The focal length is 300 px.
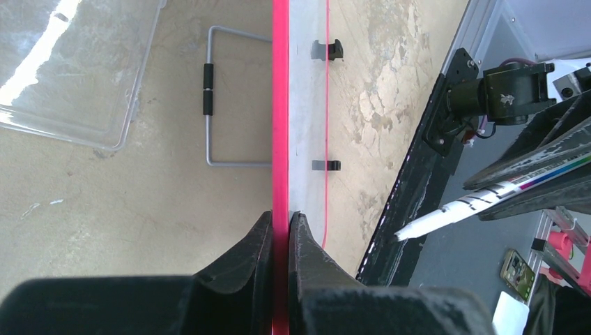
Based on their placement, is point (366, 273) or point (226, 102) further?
point (366, 273)

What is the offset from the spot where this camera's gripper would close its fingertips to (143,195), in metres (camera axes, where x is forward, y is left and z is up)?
(0.150, 0.149, -0.001)

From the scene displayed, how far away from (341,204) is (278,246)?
32.4 cm

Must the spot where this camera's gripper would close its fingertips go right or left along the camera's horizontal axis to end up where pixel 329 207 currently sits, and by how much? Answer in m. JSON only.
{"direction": "right", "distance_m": 0.048}

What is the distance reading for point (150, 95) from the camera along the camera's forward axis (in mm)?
298

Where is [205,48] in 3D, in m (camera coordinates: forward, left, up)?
(0.323, 0.103, 0.132)

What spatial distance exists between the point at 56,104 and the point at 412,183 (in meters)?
0.48

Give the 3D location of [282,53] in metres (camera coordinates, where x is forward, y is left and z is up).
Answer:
(0.112, 0.007, 0.044)

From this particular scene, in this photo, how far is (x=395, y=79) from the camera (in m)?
0.48

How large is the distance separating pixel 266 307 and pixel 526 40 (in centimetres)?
85.9

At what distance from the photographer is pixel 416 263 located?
1.680 ft

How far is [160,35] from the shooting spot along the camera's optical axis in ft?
0.98

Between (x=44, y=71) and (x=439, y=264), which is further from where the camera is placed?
(x=439, y=264)

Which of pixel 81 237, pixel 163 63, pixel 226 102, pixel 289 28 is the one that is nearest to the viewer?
pixel 289 28

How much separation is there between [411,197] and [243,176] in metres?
0.30

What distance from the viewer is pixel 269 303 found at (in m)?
0.10

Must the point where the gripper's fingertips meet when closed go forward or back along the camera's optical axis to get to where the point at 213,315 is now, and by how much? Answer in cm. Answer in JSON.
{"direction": "back", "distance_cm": 10.3}

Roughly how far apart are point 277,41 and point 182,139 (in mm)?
235

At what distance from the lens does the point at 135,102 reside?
29.1 cm

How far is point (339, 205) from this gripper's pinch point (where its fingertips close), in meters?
0.29

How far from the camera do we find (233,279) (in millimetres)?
73

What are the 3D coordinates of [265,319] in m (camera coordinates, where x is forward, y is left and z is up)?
(0.089, 0.010, -0.044)

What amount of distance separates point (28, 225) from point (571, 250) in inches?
45.40

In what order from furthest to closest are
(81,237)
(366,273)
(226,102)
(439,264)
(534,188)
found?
(439,264), (366,273), (226,102), (81,237), (534,188)

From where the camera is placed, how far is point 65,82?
0.863 feet

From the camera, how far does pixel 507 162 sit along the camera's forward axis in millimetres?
151

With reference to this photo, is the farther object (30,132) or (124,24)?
(124,24)
